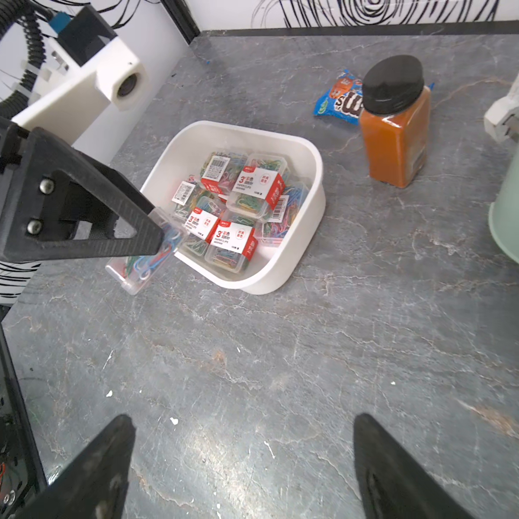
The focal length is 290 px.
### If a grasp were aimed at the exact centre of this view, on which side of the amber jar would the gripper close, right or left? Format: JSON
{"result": "left"}

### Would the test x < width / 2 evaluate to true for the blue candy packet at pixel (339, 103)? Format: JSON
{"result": "no"}

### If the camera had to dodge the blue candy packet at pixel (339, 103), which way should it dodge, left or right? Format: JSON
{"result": "left"}

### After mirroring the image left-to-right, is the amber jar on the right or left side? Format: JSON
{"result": "left"}

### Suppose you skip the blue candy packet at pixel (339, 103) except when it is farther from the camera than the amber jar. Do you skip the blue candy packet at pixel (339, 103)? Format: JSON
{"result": "no"}

